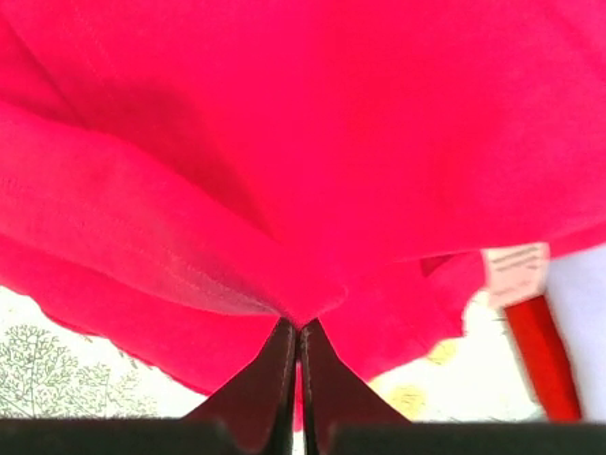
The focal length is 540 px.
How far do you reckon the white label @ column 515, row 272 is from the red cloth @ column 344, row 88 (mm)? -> 98 mm
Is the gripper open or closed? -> The gripper is closed.
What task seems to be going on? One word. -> Folding
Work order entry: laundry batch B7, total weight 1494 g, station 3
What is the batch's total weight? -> 1494 g
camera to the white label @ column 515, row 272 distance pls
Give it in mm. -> 202 mm
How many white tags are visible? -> Just one
